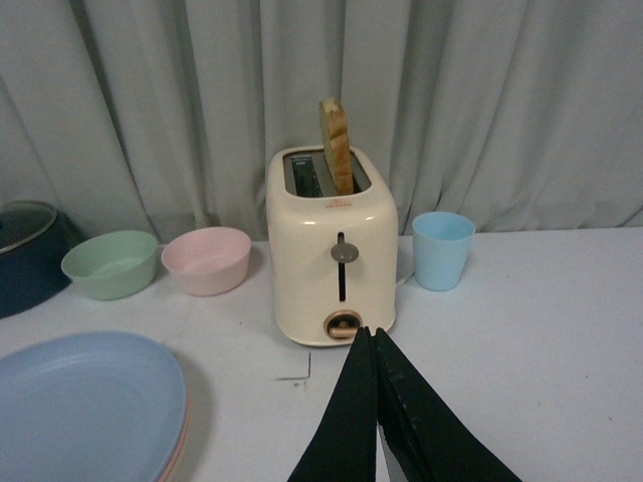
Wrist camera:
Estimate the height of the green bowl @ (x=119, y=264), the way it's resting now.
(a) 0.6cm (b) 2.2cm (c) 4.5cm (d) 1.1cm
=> c
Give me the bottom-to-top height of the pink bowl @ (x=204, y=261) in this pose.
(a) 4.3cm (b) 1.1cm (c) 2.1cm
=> a
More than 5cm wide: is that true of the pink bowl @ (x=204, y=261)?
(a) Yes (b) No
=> a
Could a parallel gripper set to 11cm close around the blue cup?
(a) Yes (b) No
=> a
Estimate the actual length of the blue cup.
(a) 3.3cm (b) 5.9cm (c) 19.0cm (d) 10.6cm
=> d
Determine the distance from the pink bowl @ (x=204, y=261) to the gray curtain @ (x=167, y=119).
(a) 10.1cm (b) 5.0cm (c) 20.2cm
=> c
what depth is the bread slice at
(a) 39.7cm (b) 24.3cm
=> a
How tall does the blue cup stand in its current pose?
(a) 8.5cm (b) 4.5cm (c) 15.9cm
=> a
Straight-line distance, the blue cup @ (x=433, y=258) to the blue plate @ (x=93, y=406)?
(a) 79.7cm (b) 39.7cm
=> b
